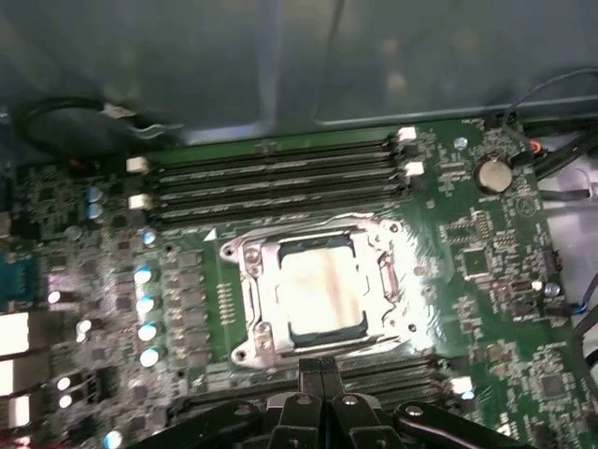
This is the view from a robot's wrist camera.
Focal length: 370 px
- The motherboard @ [476, 244] is how far from the camera? Reply in plain English.
- In camera coordinates, the motherboard @ [476, 244] has a depth of 216 millimetres.
- What is the distance between the camera and point [230, 134]? Reply in plain English.
- The depth of point [230, 134] is 213 millimetres.
- is point [76, 419] further away than 80 millimetres from cam
True or false?
- True
- How long would a straight line from point [230, 134] to the motherboard @ [476, 244] be? Reply in plain English.
- The distance separating point [230, 134] and the motherboard @ [476, 244] is roughly 157 millimetres.
- Give me the range from the camera to point [339, 379]. Reply in plain English.
- The distance between the lens and point [339, 379] is 132 millimetres.
